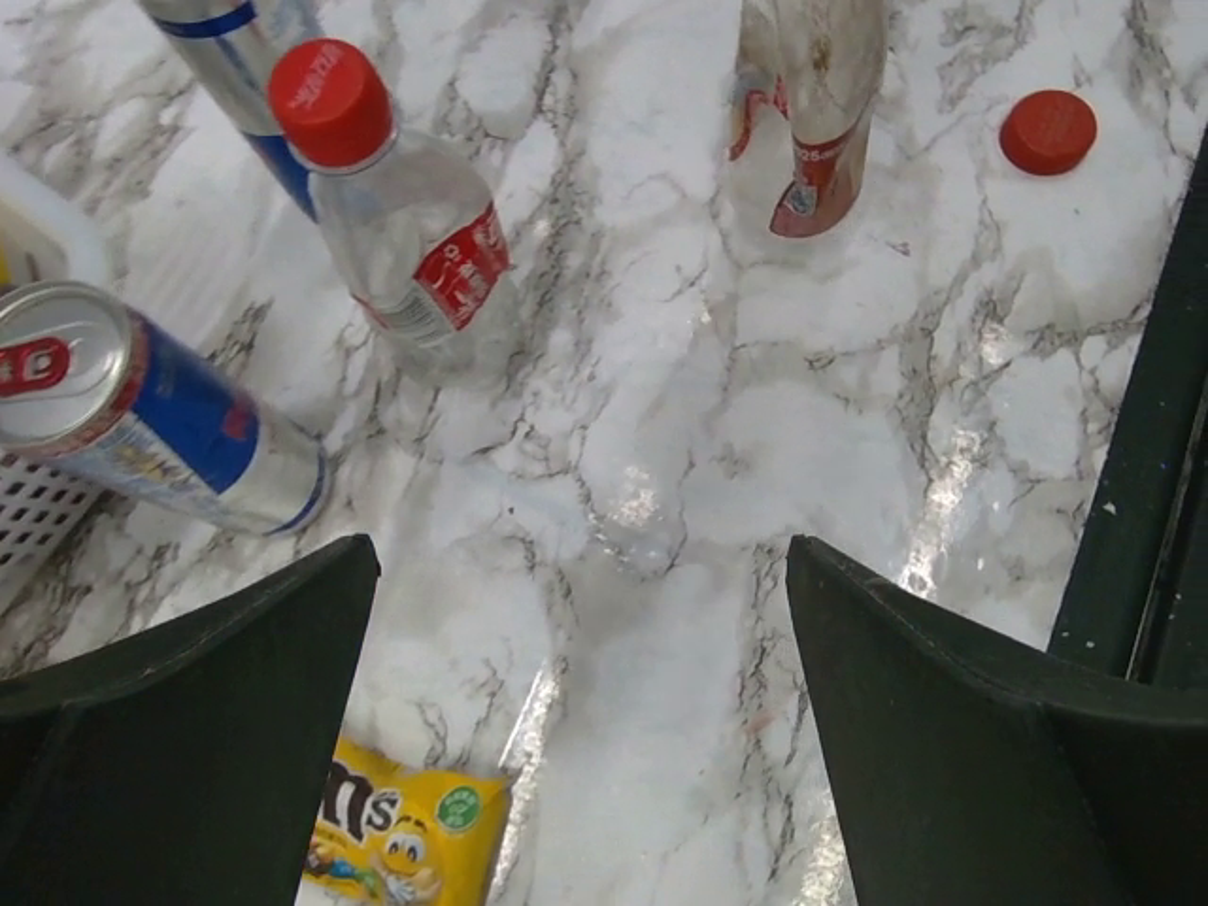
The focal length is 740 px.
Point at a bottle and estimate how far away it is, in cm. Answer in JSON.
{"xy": [408, 221], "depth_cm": 23.1}
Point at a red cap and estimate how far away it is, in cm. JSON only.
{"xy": [329, 99], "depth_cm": 19.0}
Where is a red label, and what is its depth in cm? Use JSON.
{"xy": [459, 272], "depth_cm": 25.4}
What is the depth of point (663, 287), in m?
0.344
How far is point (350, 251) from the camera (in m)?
0.231
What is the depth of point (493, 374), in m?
0.336
